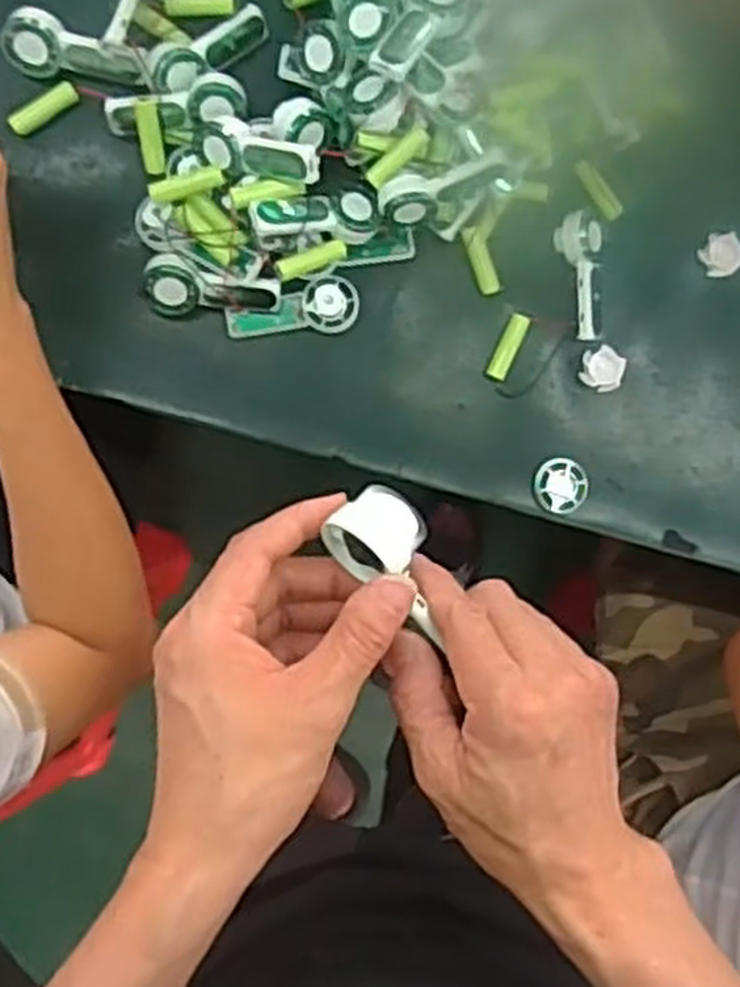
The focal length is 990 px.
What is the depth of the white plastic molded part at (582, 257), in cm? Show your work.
Edge pixels: (580, 209), (580, 341)
Real size ≈ 9.7 cm
Size in the image = 341 − 209 = 132 px
Distance from the camera = focal length × real size ÷ size in the image = 990 × 9.7 ÷ 132 = 72.8 cm
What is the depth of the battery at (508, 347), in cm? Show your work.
Edge pixels: (523, 313), (492, 381)
Real size ≈ 5.5 cm
Size in the image = √((523 − 492)² + (381 − 313)²) = 75 px
Distance from the camera = focal length × real size ÷ size in the image = 990 × 5.5 ÷ 75 = 72.6 cm
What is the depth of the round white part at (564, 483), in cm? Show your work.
Edge pixels: (561, 457), (561, 516)
Real size ≈ 4.4 cm
Size in the image = 516 − 457 = 59 px
Distance from the camera = focal length × real size ÷ size in the image = 990 × 4.4 ÷ 59 = 73.8 cm
